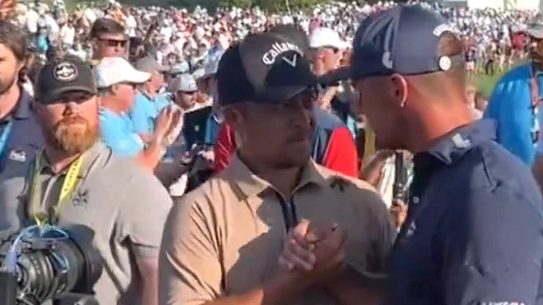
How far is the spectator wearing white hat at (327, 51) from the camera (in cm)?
857.8
